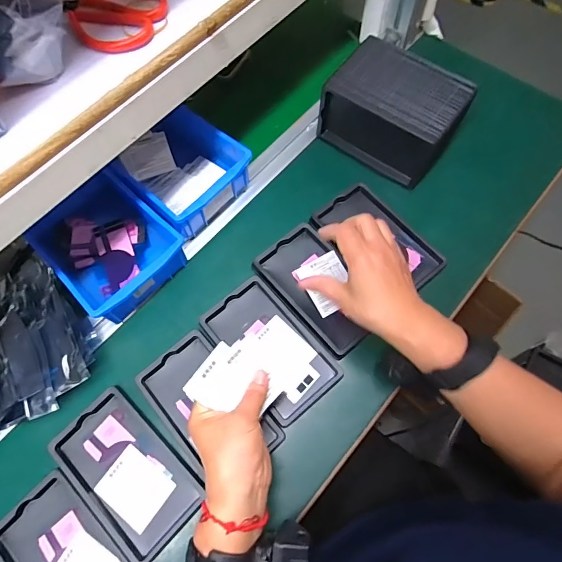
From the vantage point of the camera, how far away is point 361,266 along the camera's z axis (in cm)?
38.3

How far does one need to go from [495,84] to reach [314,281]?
528mm

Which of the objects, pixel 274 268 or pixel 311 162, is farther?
pixel 311 162

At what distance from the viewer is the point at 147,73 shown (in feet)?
1.102

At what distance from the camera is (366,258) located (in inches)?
15.01

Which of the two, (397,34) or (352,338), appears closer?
(352,338)

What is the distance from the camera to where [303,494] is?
43.6 centimetres

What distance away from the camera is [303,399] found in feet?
1.465

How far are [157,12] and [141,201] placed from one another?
0.201 meters

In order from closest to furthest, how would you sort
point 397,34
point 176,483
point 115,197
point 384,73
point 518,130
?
point 176,483 → point 384,73 → point 115,197 → point 397,34 → point 518,130

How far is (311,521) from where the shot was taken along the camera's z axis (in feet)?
1.823

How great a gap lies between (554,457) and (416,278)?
23.3 centimetres

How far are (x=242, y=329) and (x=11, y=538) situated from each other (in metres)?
0.320

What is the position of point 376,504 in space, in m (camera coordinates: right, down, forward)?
(0.135, 0.318, 0.570)

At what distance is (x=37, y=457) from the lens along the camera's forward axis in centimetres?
40.8

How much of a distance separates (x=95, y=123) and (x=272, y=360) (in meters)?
0.300

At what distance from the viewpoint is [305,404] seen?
17.51 inches

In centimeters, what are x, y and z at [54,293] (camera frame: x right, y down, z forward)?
(-26.0, 1.5, 44.1)

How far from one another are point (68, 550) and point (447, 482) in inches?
19.26

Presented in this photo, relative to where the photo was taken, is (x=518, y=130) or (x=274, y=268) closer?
(x=274, y=268)

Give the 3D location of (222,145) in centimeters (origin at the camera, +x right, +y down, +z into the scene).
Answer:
(-7.8, -18.0, 52.2)

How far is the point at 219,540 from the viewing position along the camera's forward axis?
1.030ft

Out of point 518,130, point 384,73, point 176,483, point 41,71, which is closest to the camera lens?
point 41,71
